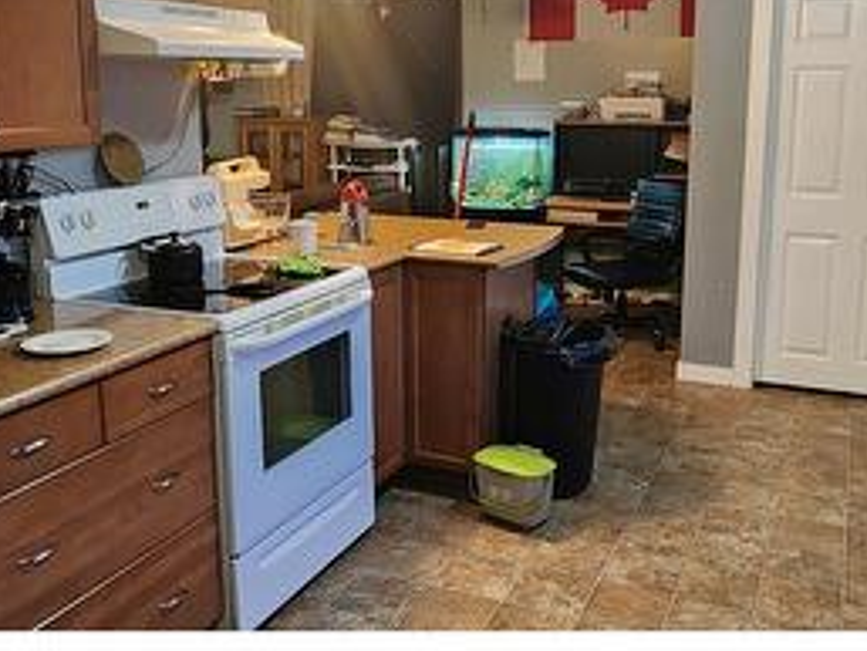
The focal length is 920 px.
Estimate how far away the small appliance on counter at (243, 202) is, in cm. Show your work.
Opposite edges: (240, 156), (264, 242)
True size ~ 33.0 cm
Size in the image = sqrt((264 - 240)**2 + (242 - 156)**2) = 89 px
Distance from the camera = focal length * true size / size in the image = 920 * 33.0 / 89 = 341.1 cm
